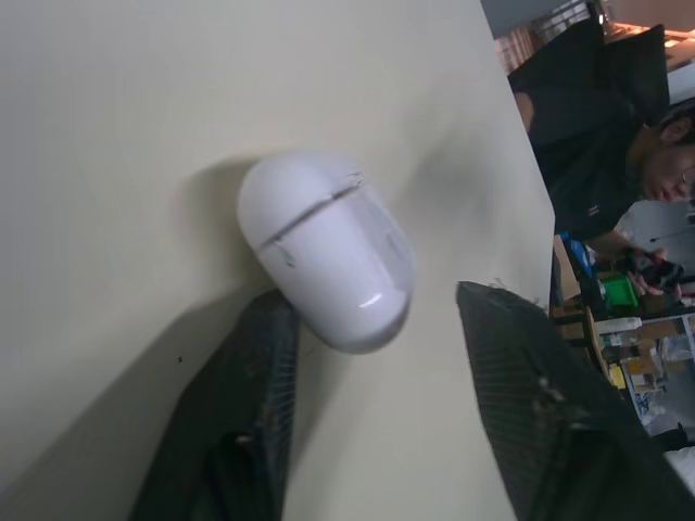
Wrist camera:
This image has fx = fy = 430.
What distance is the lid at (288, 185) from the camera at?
About 7.6 cm.

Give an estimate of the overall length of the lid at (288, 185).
About 2.2 cm.

